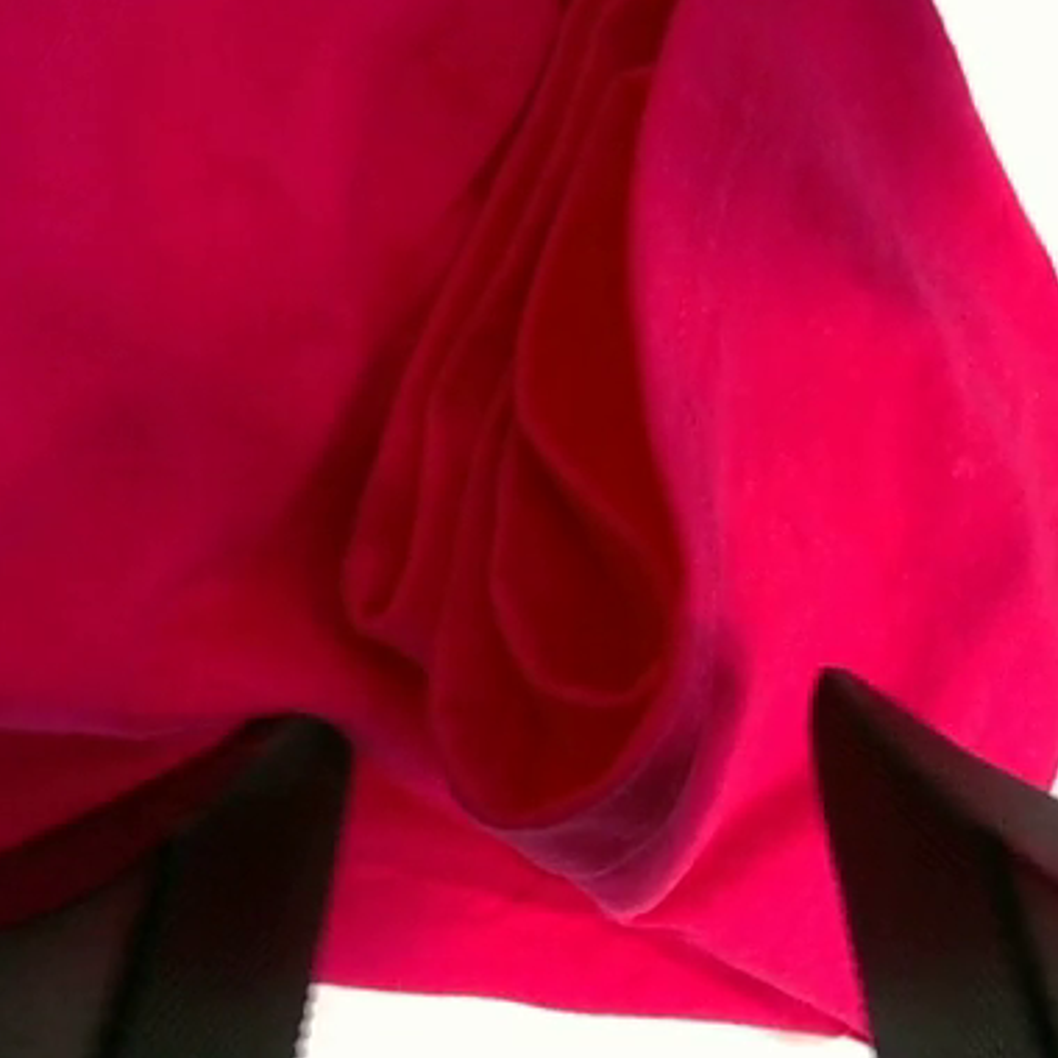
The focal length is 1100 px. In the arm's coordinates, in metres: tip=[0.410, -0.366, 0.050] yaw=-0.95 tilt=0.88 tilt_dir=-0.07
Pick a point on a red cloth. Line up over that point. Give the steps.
Red cloth: pixel (485, 327)
Going straight down, the gripper lands at: (579, 696)
Gap right in the picture ≈ -0.008 m
Gap up in the picture ≈ 0.049 m
Picture right, in the arm's axes = (cos(yaw), sin(yaw)) = (cos(-0.95), sin(-0.95)) = (0.582, -0.813)
Picture up, in the arm's axes = (-sin(yaw), cos(yaw)) = (0.813, 0.582)
Move = gap right × picture right + gap up × picture up = -0.008 × (0.582, -0.813) + 0.049 × (0.813, 0.582) = (0.035, 0.035) m
Target = tip + move = (0.410, -0.366) + (0.035, 0.035) = (0.445, -0.331) m
Distance to move = √(0.035² + 0.035²) = 0.049 m
Lined up already (within 0.02 m)? 0.049 ≥ 0.02, so no
